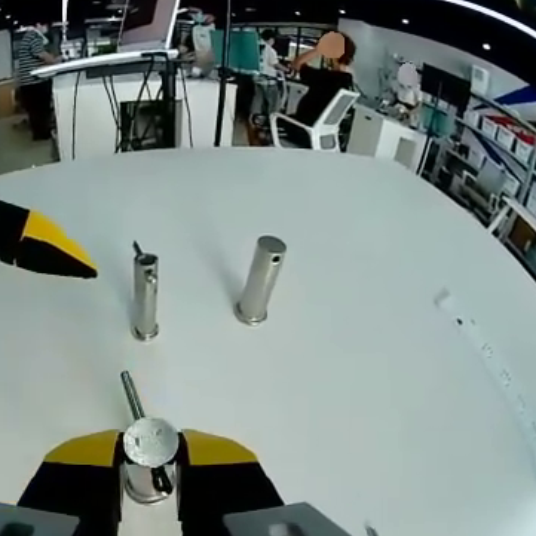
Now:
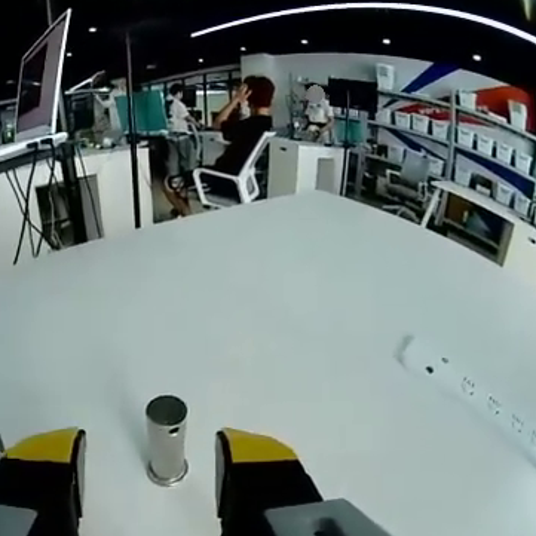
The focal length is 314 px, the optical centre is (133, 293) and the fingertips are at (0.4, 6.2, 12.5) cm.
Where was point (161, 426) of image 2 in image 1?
[267, 253]
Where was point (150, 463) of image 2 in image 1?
[238, 303]
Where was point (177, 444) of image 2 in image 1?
[269, 283]
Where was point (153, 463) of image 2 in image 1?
[242, 303]
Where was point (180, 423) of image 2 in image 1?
[281, 254]
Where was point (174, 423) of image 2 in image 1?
[277, 252]
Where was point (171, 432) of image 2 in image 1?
[273, 261]
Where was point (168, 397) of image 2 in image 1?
[272, 237]
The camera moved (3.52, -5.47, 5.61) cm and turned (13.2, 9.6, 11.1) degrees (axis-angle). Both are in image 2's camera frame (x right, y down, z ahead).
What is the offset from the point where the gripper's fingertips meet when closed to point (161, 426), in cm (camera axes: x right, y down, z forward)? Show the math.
Match in image 1: (267, 253)
Lens distortion: too large to triangulate
Estimated depth ≈ 13.3 cm
Right of the camera ≈ 1.2 cm
Down from the camera ≈ 6.0 cm
From the fingertips = (right, down, depth) - fingertips = (1.2, 6.0, 13.3) - (0.4, 6.2, 12.5) = (0.8, -0.2, 0.8) cm
Between the fingers? maybe
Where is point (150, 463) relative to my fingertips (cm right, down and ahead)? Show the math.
Match in image 1: (238, 303)
Lens distortion: too large to triangulate
Estimated depth ≈ 16.3 cm
Right of the camera ≈ 1.0 cm
Down from the camera ≈ 9.9 cm
From the fingertips = (right, down, depth) - fingertips = (1.0, 9.9, 16.3) - (0.4, 6.2, 12.5) = (0.6, 3.7, 3.8) cm
Between the fingers? no
